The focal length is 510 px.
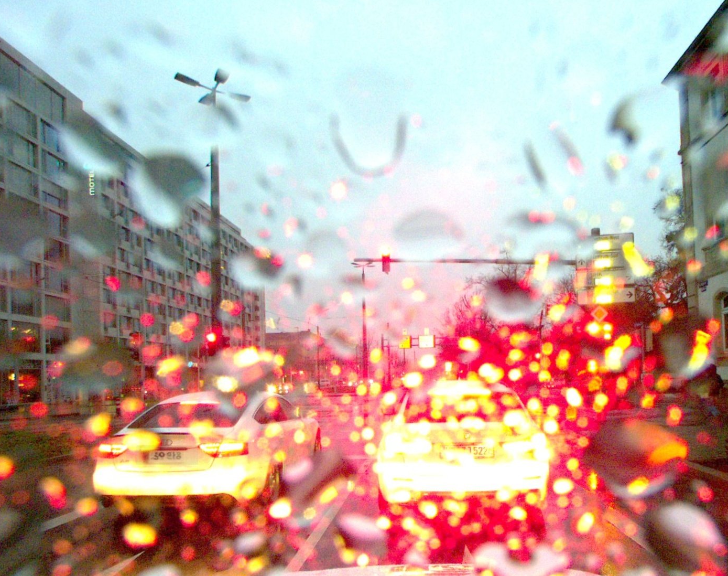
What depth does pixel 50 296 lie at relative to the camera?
59.4m

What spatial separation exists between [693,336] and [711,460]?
8392mm

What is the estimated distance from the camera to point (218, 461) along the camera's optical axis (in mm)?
5220

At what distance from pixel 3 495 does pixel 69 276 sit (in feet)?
205

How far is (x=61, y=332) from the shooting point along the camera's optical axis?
63.2 meters

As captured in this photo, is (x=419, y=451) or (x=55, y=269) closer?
(x=419, y=451)

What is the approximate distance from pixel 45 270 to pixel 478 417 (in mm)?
64671

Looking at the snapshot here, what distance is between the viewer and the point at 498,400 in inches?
189

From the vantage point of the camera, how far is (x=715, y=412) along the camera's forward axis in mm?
12375

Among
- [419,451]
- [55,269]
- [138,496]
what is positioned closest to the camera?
[419,451]

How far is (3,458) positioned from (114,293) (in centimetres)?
6159

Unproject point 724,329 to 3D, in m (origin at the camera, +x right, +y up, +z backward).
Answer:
(11.84, -1.29, -15.42)

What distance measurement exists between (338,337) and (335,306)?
2937 millimetres

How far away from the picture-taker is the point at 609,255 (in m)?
15.7

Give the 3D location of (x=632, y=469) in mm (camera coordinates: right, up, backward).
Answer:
(4279, -2816, -7330)

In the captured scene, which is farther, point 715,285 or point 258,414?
point 715,285

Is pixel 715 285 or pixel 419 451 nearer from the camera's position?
pixel 419 451

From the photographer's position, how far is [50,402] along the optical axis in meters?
57.3

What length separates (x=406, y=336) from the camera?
69.0m

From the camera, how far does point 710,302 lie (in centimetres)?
1605

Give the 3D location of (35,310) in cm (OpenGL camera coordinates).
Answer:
(-3352, -284, -5722)

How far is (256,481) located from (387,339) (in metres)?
64.4

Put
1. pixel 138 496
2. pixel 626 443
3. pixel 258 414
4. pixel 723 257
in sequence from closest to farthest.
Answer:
pixel 138 496 → pixel 258 414 → pixel 626 443 → pixel 723 257
